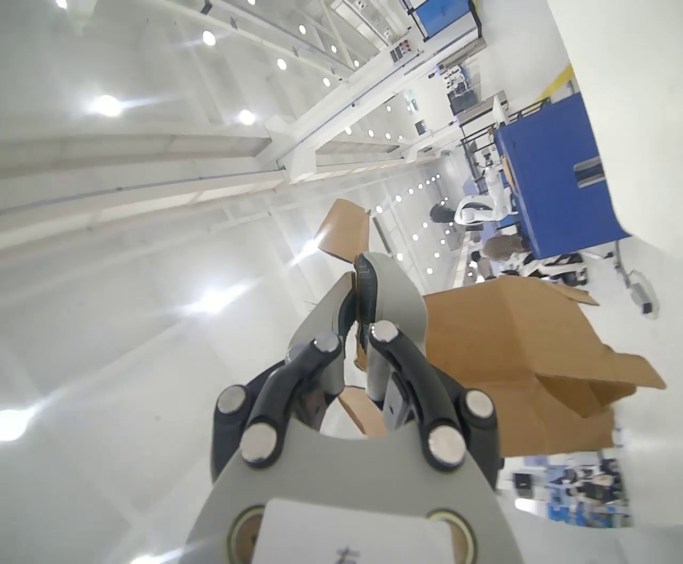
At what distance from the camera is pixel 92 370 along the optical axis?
8.746ft

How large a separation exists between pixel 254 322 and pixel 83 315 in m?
2.092

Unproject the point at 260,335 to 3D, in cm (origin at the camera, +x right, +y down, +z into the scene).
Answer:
(-145.8, 98.2, 398.9)

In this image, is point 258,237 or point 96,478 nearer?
point 96,478

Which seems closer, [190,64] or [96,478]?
[96,478]

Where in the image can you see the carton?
(513, 353)

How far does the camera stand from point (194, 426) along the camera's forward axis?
10.255ft

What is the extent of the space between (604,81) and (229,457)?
697mm

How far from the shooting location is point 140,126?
9.882 ft

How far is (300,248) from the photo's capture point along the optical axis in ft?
16.277

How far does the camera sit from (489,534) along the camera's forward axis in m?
0.045

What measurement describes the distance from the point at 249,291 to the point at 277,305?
1.720ft

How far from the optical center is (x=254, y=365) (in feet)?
12.437

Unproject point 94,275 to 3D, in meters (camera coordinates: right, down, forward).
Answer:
(-3.209, 0.026, 2.884)

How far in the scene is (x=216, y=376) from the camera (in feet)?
11.306

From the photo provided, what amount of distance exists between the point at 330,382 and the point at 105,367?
4.088 m

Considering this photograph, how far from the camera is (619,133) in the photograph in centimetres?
42.2

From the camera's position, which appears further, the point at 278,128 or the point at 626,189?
the point at 278,128
